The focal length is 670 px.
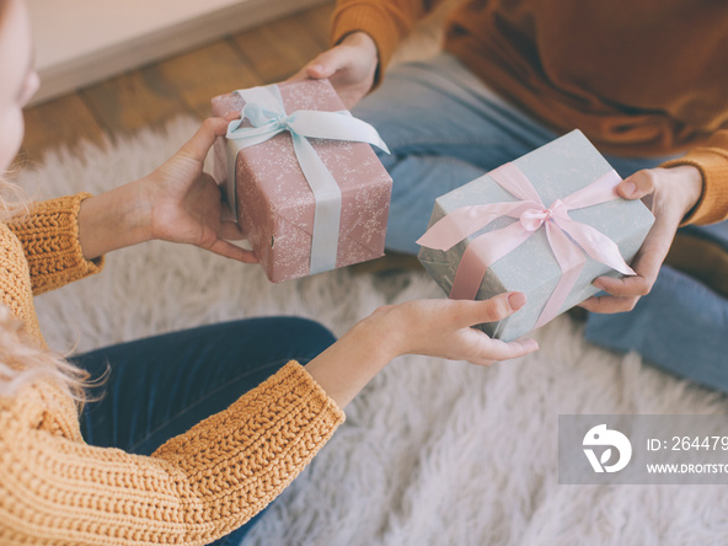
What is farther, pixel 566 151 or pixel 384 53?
pixel 384 53

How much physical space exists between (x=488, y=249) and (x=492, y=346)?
14 cm

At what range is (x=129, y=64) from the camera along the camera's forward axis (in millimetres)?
1671

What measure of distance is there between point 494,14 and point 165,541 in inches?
40.1

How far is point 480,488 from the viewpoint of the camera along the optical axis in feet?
3.88

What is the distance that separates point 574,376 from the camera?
4.26ft

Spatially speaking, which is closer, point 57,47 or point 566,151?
point 566,151

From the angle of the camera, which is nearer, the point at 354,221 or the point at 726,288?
the point at 354,221

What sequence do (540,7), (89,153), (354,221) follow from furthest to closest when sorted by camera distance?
1. (89,153)
2. (540,7)
3. (354,221)

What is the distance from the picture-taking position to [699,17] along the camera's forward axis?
989 mm

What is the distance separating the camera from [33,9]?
161cm

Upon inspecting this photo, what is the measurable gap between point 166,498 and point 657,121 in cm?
96

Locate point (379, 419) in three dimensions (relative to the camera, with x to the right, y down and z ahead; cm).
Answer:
(3, 27, 122)

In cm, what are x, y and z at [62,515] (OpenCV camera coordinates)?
(-27, 22, 61)

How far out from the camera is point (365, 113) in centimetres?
120

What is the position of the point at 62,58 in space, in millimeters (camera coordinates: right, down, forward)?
(-705, -501, 1556)

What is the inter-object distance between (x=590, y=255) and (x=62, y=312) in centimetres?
100

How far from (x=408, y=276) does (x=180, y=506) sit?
2.50 ft

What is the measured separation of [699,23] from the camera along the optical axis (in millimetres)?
995

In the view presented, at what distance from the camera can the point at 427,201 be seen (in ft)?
3.82

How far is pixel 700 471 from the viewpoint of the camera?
122cm

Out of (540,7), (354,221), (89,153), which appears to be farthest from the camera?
(89,153)

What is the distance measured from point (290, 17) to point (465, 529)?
136cm
